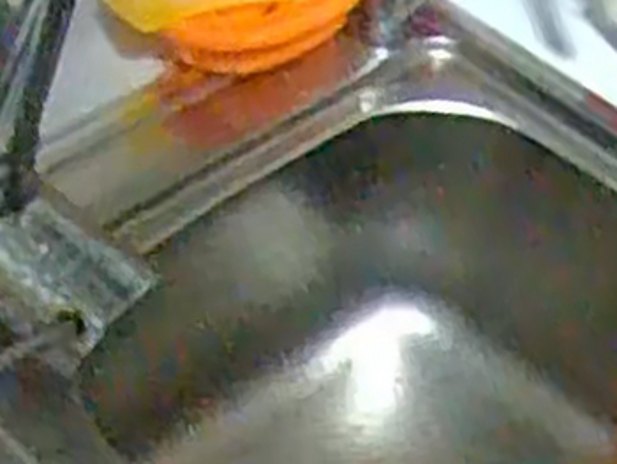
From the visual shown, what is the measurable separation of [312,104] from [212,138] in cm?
5.9

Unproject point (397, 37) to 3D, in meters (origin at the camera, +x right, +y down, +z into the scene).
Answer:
(0.052, -0.113, 0.736)

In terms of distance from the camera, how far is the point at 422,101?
0.723 m

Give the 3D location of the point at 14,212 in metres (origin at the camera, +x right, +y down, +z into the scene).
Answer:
(-0.116, -0.008, 0.502)

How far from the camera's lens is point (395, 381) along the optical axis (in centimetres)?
79.2

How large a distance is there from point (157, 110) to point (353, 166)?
13.5 centimetres

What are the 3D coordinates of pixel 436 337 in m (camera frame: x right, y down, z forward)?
(0.079, 0.065, 0.796)

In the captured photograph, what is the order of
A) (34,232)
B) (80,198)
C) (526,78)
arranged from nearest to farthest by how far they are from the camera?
(34,232), (80,198), (526,78)

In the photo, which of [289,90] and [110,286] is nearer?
[110,286]

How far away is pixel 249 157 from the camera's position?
66.8 centimetres

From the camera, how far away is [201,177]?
2.145 ft

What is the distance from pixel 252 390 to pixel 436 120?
0.194 metres

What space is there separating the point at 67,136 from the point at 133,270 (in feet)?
0.519

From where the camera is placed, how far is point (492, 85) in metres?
0.729

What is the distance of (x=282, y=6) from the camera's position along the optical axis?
70.2cm

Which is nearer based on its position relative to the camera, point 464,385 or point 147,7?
point 147,7

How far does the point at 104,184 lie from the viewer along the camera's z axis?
0.664 metres

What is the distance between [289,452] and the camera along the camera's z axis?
0.767 meters

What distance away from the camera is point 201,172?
65.6 centimetres

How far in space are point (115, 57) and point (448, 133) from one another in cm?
19.9

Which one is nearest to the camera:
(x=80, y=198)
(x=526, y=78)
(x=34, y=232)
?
(x=34, y=232)

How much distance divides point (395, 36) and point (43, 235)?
0.977 ft

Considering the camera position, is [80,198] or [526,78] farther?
[526,78]
